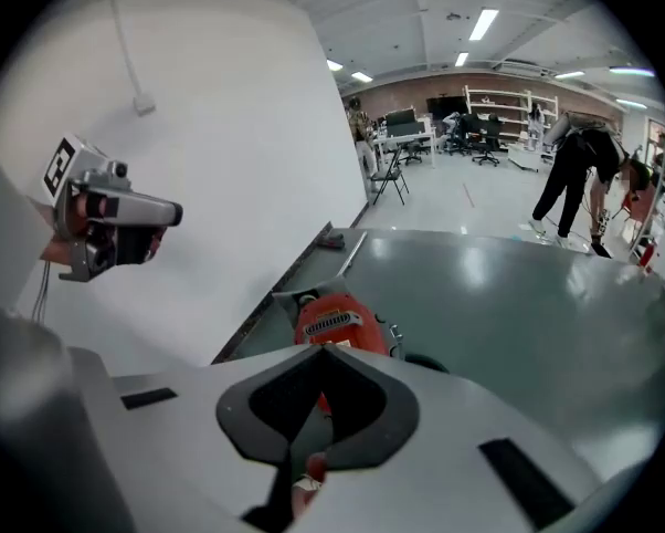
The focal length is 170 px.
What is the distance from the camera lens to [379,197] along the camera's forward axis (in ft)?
8.491

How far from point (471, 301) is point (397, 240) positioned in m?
0.673

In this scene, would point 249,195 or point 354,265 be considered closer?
point 249,195

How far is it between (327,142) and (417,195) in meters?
1.655

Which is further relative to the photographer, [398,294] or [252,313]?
[252,313]

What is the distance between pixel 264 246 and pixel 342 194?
114.6 cm

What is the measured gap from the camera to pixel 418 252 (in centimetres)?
106.6

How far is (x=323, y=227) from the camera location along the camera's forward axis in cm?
153.8

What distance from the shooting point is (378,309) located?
2.840 ft

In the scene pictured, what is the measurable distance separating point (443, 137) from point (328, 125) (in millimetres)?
4674

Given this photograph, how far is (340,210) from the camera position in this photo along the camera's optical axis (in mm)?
1773

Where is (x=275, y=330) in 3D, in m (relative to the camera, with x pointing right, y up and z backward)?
(-0.346, -0.391, -0.954)

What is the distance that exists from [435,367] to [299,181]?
4.628 feet

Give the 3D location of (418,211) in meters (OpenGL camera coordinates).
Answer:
(1.118, 0.707, -1.988)

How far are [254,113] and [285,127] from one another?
10.60 inches

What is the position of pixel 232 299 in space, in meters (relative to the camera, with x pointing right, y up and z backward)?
(-0.579, -0.192, -0.871)

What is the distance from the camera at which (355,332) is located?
36.0cm

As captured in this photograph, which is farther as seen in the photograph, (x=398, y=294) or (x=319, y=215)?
(x=319, y=215)

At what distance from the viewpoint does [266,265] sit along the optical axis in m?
1.061

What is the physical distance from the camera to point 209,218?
2.293ft

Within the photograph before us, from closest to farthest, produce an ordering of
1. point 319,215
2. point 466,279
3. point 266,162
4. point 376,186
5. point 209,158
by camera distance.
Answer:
1. point 209,158
2. point 466,279
3. point 266,162
4. point 319,215
5. point 376,186

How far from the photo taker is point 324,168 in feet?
4.664

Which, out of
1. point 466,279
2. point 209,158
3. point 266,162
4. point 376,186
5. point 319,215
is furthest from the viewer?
point 376,186
